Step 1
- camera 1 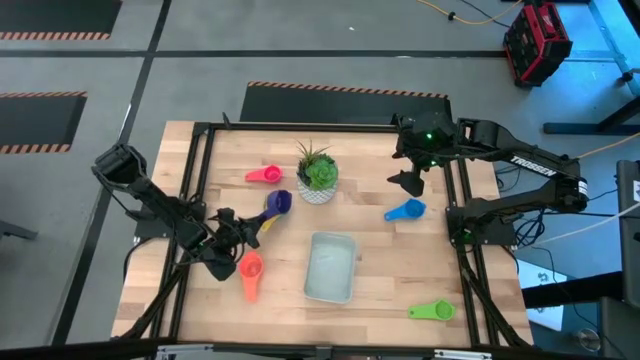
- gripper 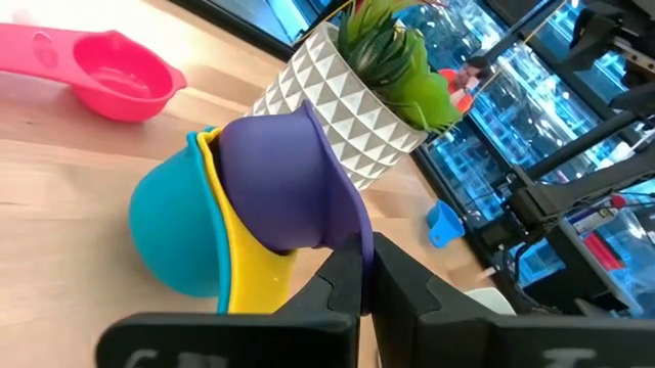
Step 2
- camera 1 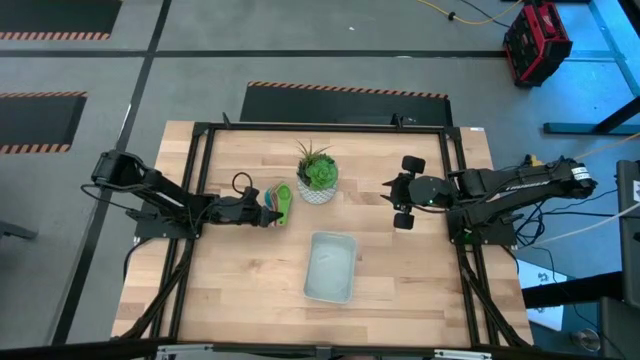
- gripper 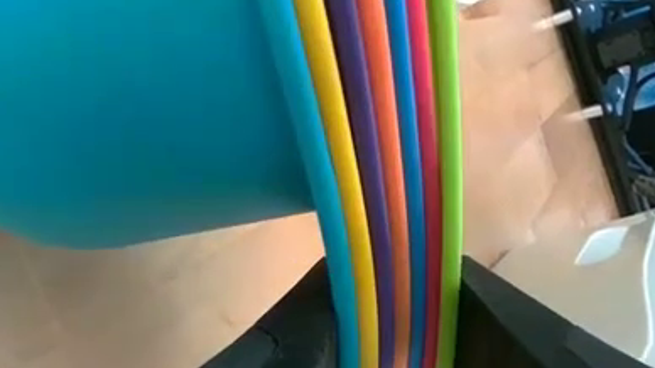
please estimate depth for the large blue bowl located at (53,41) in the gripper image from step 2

6.5 cm

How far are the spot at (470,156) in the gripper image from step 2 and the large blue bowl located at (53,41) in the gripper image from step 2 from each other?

26.7 cm

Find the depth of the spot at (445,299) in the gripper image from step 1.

6.4 cm

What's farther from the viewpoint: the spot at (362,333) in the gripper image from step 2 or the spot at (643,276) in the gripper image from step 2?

the spot at (643,276) in the gripper image from step 2

